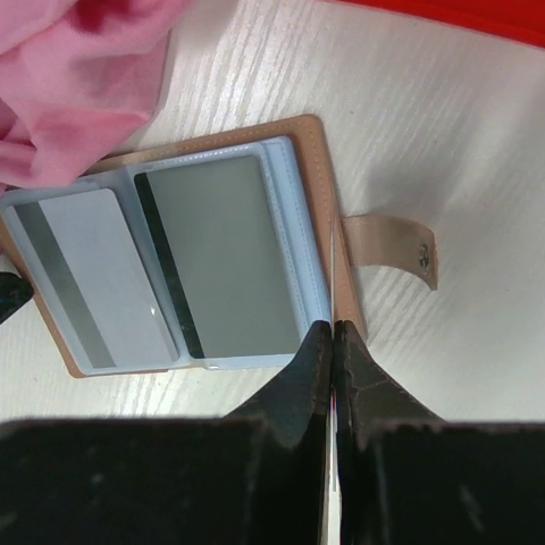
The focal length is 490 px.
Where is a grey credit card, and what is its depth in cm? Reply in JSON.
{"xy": [204, 198], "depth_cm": 19.5}
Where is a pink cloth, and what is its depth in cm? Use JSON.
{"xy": [10, 84], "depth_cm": 17.1}
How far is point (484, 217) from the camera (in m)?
0.188
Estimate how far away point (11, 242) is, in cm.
21.9
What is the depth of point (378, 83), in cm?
17.5
